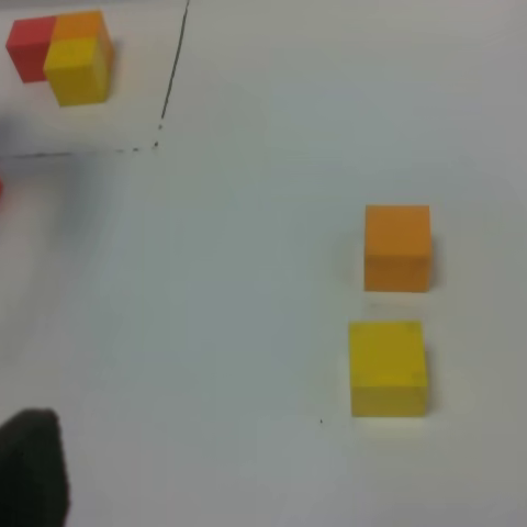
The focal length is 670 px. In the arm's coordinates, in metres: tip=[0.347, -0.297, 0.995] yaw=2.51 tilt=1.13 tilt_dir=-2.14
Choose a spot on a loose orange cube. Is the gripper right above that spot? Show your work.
Loose orange cube: pixel (397, 247)
Spot straight below the gripper: below the image
Gap right in the image ≈ 0.057 m
Gap up in the image ≈ 0.217 m
Image right, in the arm's axes = (cos(yaw), sin(yaw)) = (cos(2.51), sin(2.51)) = (-0.807, 0.590)
Image up, in the arm's axes = (-sin(yaw), cos(yaw)) = (-0.590, -0.807)
Move = gap right × image right + gap up × image up = 0.057 × (-0.807, 0.590) + 0.217 × (-0.590, -0.807) = (-0.174, -0.141) m
New position = tip + move = (0.347, -0.297) + (-0.174, -0.141) = (0.173, -0.438) m
Distance to move = √((-0.174)² + (-0.141)²) = 0.224 m
Lined up (within 0.02 m)? 0.224 ≥ 0.02, so no
